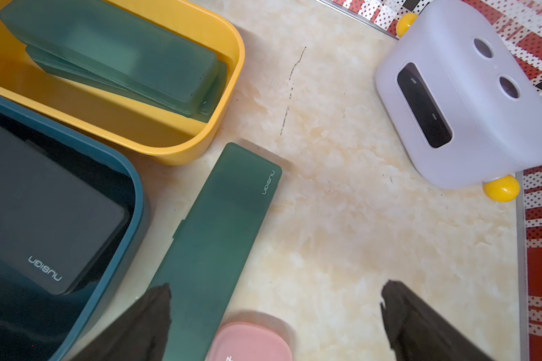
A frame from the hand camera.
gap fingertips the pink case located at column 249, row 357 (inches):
7
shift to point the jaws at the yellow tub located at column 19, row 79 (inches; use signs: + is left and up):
(+11, +2)
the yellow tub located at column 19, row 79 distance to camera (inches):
10
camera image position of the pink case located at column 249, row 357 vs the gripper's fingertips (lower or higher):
lower
